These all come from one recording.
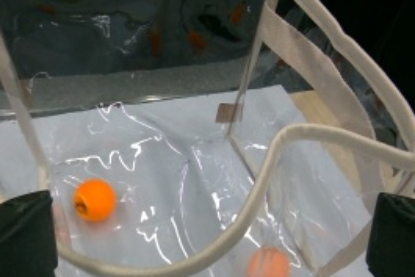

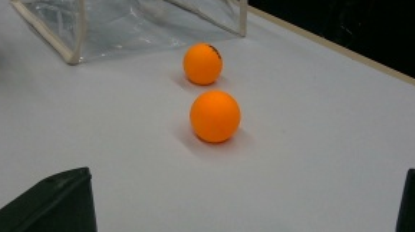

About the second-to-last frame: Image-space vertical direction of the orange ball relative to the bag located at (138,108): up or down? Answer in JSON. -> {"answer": "down"}
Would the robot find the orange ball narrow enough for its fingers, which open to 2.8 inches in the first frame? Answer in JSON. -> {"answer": true}
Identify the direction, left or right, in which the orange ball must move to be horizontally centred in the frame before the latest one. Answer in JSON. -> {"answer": "right"}
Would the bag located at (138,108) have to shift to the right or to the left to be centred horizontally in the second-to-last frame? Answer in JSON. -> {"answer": "right"}
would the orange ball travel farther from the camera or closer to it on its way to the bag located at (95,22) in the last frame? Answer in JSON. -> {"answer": "farther"}
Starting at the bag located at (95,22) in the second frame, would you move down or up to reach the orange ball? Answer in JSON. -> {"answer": "down"}
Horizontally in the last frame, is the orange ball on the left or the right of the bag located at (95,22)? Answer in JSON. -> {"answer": "right"}
